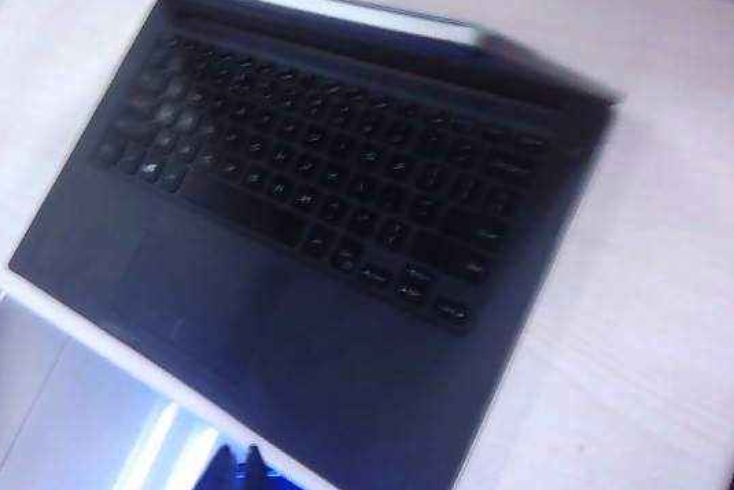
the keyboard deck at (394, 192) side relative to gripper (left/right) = right
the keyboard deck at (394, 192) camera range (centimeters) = 33.3
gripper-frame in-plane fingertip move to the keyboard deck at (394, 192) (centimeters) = right: 5.3, down: 8.2
